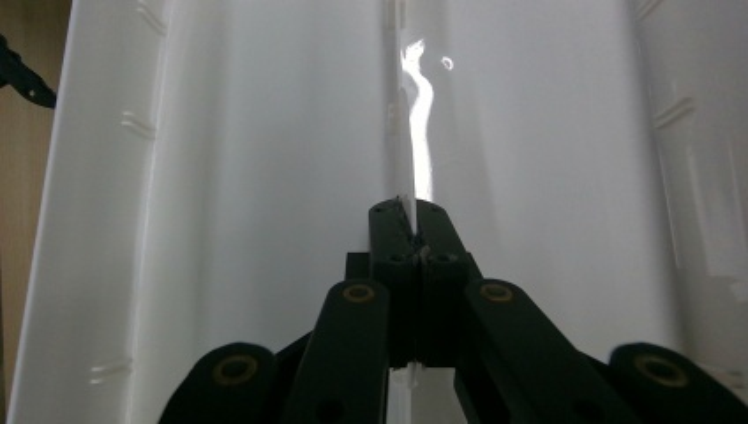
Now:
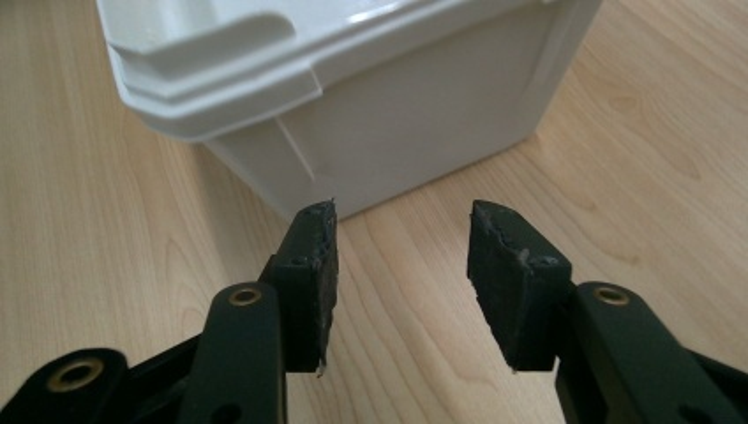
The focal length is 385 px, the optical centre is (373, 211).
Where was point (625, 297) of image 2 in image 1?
on the gripper
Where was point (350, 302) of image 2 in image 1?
out of view
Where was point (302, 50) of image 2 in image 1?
out of view
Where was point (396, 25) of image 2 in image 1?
out of view
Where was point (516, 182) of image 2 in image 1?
out of view
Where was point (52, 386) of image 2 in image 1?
on the gripper
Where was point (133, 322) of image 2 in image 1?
out of view
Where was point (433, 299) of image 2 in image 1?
out of view
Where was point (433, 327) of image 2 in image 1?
out of view
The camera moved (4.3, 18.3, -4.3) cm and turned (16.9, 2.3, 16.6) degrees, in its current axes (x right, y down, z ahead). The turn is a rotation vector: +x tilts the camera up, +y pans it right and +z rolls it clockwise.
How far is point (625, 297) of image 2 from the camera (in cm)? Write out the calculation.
In image 1: it moves with the camera, so can't triangulate
Depth by eye ≈ 6.7 cm
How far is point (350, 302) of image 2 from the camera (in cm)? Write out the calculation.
In image 1: out of view, so can't triangulate
Depth by eye ≈ 20.5 cm
